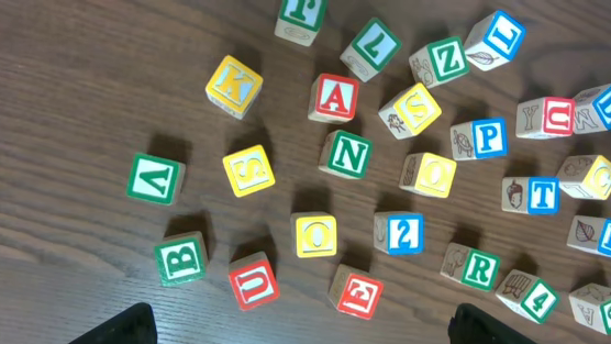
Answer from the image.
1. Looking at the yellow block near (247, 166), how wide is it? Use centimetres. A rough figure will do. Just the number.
3
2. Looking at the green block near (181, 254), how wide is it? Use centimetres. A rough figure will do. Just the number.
3
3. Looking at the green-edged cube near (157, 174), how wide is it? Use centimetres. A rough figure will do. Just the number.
3
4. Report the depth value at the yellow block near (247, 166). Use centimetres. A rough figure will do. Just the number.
25
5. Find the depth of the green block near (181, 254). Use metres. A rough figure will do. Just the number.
0.25
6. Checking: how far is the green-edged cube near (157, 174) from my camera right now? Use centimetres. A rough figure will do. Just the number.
24
